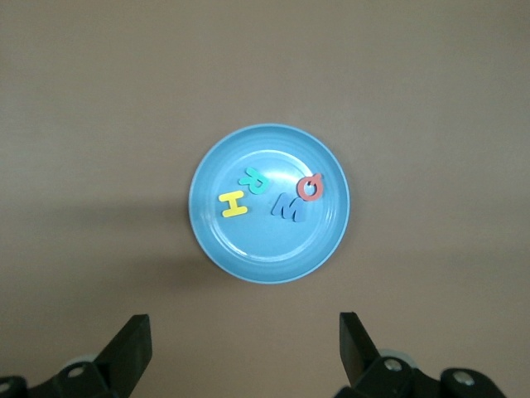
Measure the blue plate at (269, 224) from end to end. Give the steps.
Physical span ≈ 19.8 cm
Opposite edges: (189, 203), (349, 203)
Apparent span = 349 - 189 = 160 px
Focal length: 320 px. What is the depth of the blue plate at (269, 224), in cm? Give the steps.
Depth = focal length · physical span / apparent span = 320 · 19.8 / 160 = 39.6 cm
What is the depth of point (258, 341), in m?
0.429
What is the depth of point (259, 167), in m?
0.413
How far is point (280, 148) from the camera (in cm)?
41.1
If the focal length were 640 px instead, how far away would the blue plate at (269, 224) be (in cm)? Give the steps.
Depth = focal length · physical span / apparent span = 640 · 19.8 / 160 = 79.2 cm
